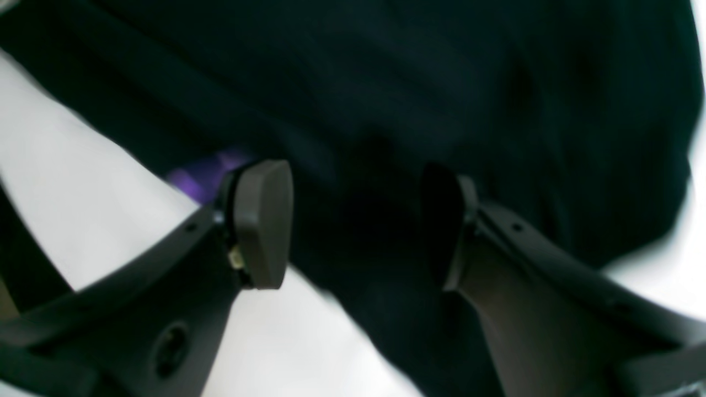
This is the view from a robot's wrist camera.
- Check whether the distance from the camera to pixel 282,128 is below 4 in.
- no
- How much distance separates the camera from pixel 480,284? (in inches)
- Approximately 3.4 in.
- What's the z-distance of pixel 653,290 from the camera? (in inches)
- About 6.3 in from the camera.
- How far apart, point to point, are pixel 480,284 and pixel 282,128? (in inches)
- They're about 5.8 in apart.
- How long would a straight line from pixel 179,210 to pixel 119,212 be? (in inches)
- Estimated: 2.4 in.
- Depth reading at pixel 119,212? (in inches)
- It's about 9.7 in away.
